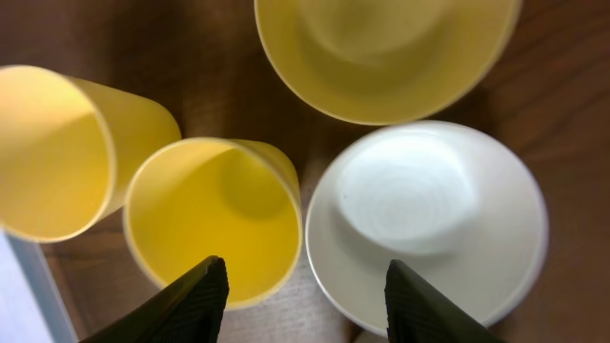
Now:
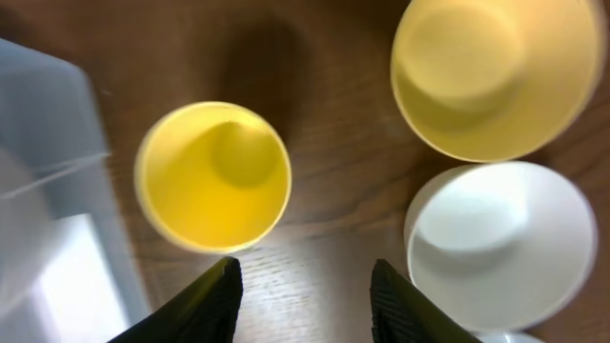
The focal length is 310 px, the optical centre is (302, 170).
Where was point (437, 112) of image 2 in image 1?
[351, 74]
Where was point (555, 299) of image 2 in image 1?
[503, 294]
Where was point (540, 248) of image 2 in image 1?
[493, 231]
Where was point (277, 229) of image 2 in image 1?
hidden
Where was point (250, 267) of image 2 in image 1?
hidden
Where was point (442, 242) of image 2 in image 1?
[377, 229]
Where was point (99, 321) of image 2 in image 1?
[22, 325]
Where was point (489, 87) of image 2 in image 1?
[410, 37]
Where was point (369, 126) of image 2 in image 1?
[274, 97]
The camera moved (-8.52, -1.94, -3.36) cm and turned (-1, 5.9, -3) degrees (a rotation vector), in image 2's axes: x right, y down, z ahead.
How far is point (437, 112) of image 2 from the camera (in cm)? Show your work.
In image 1: (351, 74)
Lens distortion: small
Corrected for the turn = (351, 74) rotated by (1, -5.9, 3) degrees = (324, 71)
Disparity in x = 324 − 437 = -113 px
Pixels from centre = 324 − 302 = 22 px
Depth = (focal length × move right − pixels from centre × move ahead) ÷ disparity = (310 × (-8.52) − 22 × (-3.36)) ÷ (-113) = (-2641.2 − (-73.92)) ÷ (-113) = -2567.28 ÷ (-113) = 22.7 cm
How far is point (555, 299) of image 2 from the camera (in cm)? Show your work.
In image 1: (503, 294)
Lens distortion: small
Corrected for the turn = (503, 294) rotated by (1, -5.9, 3) degrees = (453, 290)
Disparity in x = 453 − 555 = -102 px
Pixels from centre = 453 − 302 = 151 px
Depth = (focal length × move right − pixels from centre × move ahead) ÷ disparity = (310 × (-8.52) − 151 × (-3.36)) ÷ (-102) = (-2641.2 − (-507.36)) ÷ (-102) = -2133.84 ÷ (-102) = 20.9 cm
